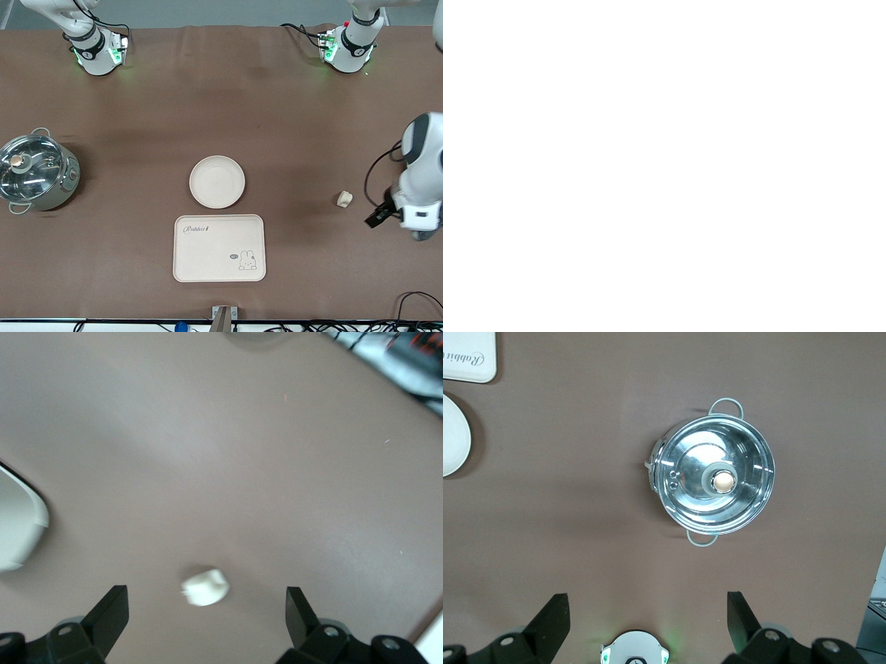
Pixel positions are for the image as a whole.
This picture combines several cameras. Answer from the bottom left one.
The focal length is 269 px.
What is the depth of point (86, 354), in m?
0.378
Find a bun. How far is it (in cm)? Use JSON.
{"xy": [205, 587], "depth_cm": 38.8}
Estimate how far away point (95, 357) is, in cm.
37.8
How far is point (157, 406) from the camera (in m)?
0.378
